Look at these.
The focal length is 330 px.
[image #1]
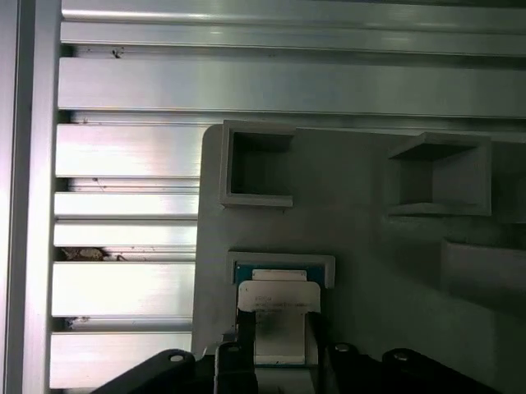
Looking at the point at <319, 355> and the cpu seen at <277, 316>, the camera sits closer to the point at <319, 355>.
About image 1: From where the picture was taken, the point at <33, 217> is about 0.185 m away.
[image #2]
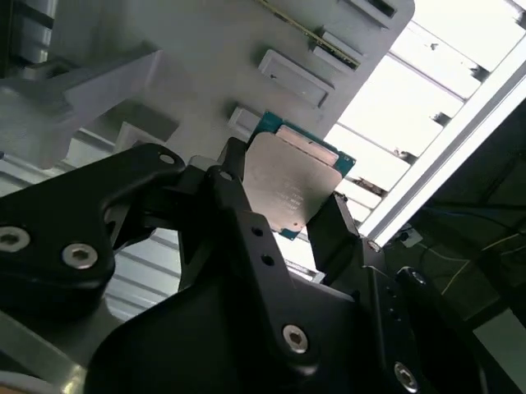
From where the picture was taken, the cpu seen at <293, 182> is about 0.144 m away.
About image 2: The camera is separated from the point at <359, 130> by 0.270 m.
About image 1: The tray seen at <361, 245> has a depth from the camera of 0.186 m.
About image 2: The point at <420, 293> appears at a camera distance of 0.105 m.
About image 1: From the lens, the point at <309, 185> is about 0.186 m away.
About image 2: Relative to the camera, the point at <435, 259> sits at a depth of 1.384 m.
